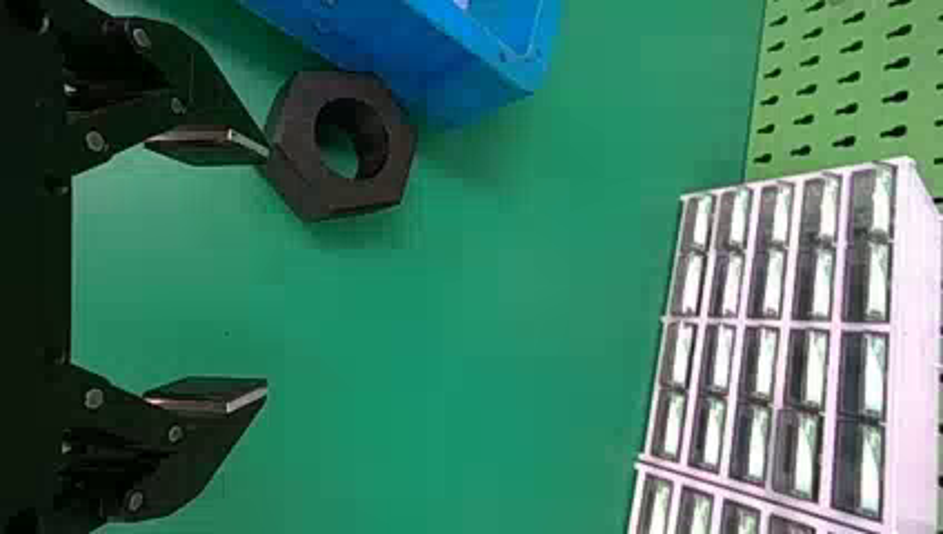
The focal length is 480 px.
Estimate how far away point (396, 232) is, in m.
0.366
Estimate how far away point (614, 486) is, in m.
0.516
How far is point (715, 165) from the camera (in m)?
0.675
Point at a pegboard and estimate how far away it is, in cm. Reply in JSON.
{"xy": [850, 72], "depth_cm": 65.3}
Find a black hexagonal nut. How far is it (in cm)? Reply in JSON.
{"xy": [345, 101], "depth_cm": 29.6}
